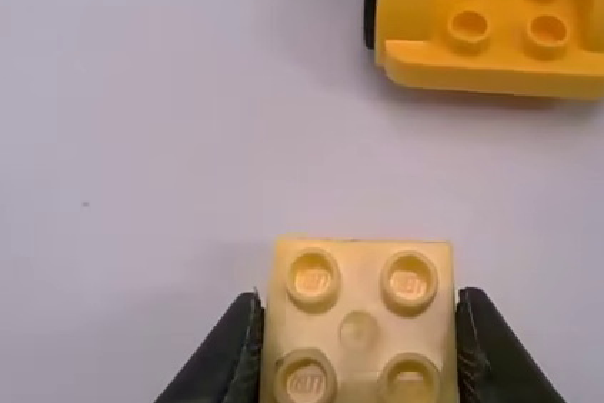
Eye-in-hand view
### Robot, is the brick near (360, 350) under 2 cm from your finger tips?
Yes

